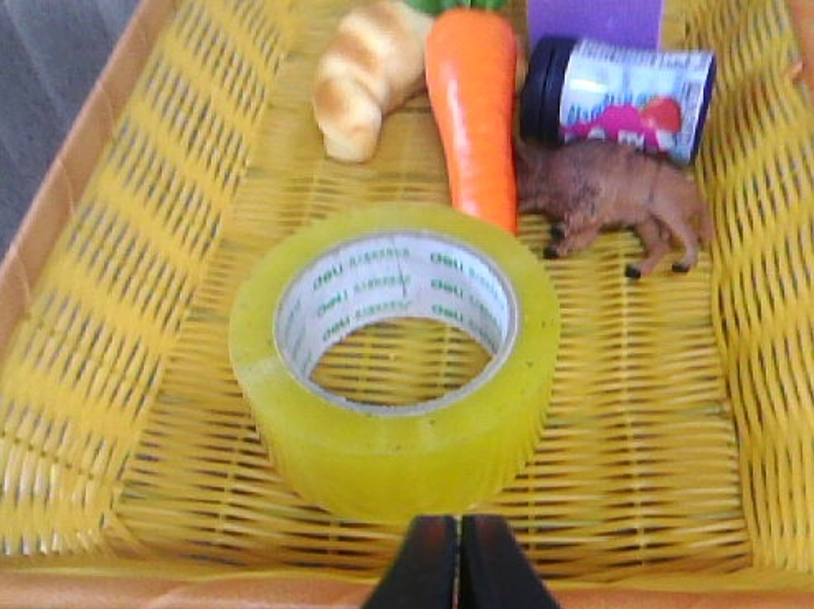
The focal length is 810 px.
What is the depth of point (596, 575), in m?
0.253
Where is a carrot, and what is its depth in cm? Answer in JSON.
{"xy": [471, 45], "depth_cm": 35.0}
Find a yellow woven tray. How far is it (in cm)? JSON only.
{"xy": [738, 471], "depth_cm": 27.4}
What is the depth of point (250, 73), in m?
0.397
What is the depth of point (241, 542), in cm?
27.0
